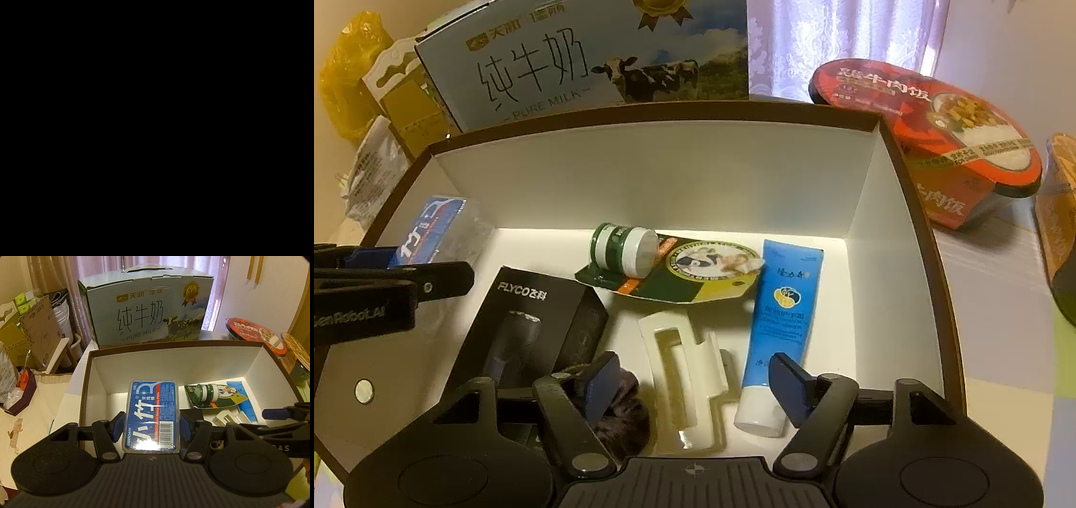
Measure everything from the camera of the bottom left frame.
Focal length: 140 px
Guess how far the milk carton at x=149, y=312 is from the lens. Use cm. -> 23.7cm
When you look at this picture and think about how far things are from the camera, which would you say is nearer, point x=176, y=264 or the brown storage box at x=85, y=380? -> the brown storage box at x=85, y=380
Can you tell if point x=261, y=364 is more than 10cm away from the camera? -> yes
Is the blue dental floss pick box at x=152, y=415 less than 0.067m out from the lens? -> no
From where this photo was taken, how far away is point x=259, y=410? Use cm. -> 26.1cm
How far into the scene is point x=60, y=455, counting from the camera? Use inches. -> 2.0in
